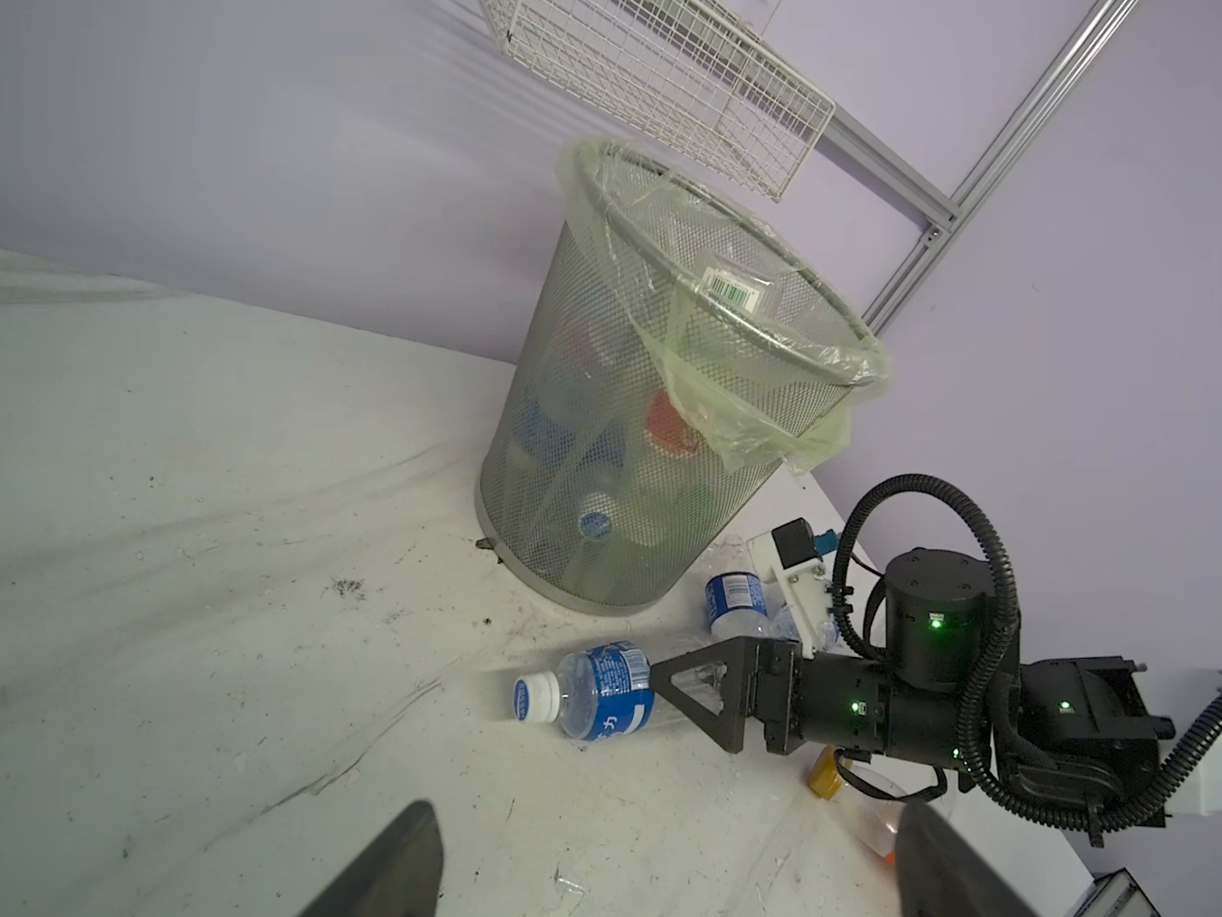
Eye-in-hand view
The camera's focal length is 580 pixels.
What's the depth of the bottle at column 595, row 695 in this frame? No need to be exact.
39 centimetres.
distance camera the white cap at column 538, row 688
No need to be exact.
Depth: 40 centimetres.
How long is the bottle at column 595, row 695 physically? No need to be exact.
Best guess, 9 centimetres.
